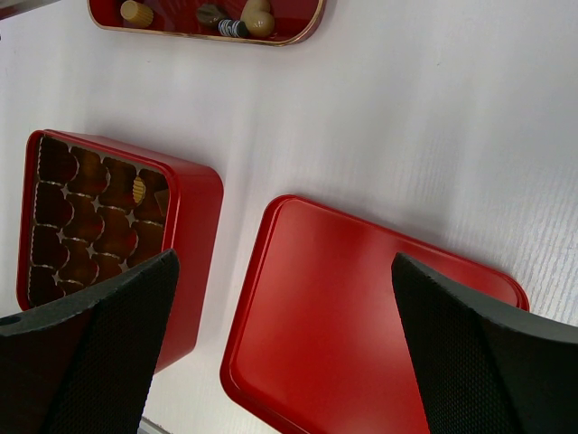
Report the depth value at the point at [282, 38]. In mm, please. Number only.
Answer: 265
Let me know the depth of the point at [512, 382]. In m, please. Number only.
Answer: 0.069
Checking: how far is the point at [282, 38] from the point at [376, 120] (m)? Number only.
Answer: 0.097
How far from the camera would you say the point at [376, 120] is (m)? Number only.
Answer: 0.243
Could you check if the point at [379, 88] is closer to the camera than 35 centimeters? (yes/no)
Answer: yes
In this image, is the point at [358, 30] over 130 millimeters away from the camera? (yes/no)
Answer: yes
